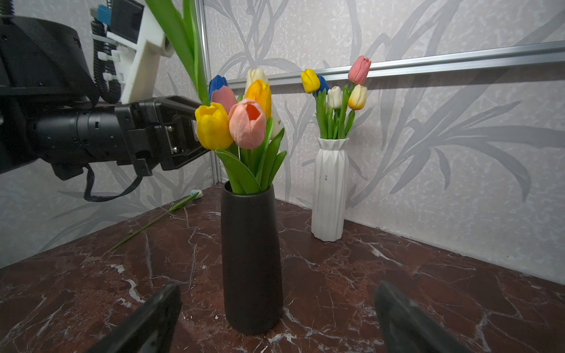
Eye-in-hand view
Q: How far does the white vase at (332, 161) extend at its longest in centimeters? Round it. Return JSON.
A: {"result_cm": 24}
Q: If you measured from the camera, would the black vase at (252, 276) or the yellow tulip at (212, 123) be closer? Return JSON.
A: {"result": "yellow tulip"}
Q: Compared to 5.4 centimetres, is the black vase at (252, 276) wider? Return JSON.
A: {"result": true}
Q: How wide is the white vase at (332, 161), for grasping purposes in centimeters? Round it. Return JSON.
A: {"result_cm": 7}
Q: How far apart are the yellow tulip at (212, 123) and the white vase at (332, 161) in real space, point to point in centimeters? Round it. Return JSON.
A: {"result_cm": 32}
